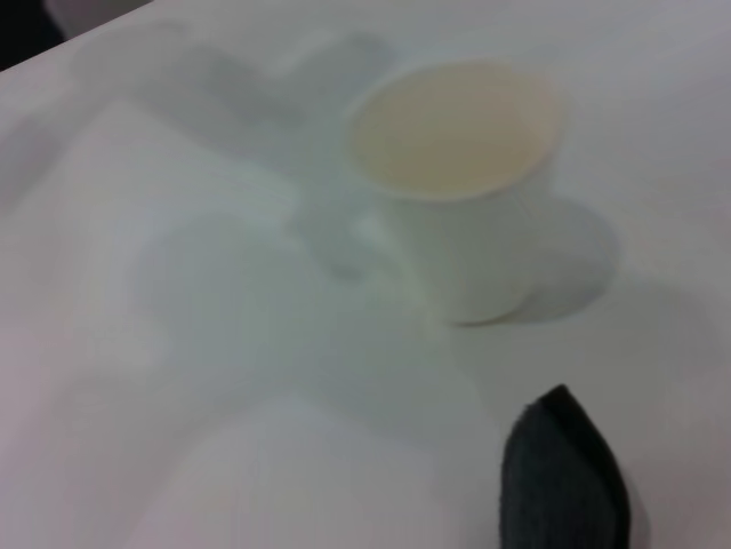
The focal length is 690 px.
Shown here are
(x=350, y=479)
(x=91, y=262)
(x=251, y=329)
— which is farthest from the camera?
(x=91, y=262)

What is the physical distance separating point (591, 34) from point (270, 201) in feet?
0.641

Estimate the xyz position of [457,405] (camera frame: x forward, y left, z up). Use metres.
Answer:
(0.257, -0.031, -0.048)

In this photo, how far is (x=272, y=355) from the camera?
0.949ft

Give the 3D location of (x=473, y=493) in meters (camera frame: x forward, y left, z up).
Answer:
(0.235, -0.034, -0.073)

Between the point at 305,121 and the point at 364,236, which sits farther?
the point at 305,121

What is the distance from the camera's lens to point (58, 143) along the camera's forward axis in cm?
42.4

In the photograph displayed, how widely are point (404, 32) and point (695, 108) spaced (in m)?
0.174

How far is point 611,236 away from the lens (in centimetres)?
29.0

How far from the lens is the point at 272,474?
25.5 centimetres

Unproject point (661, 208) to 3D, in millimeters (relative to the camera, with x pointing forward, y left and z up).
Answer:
(293, -121, 28)

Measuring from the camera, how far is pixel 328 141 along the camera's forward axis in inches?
14.58

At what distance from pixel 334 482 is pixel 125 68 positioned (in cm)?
33.9

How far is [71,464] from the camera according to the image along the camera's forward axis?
27.7cm

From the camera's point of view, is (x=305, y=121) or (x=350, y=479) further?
(x=305, y=121)

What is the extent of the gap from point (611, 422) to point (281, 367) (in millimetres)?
128

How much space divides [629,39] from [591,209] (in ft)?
0.404

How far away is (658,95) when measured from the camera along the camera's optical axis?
33.6cm

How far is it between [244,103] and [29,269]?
15.0 centimetres

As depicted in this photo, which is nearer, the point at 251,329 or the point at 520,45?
the point at 251,329

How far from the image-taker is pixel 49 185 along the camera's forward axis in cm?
39.8

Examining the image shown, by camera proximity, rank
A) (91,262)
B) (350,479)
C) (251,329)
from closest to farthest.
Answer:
(350,479)
(251,329)
(91,262)

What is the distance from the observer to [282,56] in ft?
1.415
